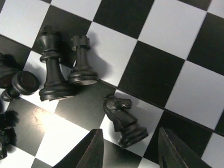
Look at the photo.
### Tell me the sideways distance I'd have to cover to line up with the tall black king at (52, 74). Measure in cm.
Left by 4.5 cm

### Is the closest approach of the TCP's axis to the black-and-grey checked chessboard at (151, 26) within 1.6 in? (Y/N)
N

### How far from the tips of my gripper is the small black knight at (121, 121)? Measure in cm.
1.1 cm

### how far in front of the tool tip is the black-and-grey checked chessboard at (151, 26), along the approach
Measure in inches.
1.5 in

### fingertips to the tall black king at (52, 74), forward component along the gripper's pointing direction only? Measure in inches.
0.8 in

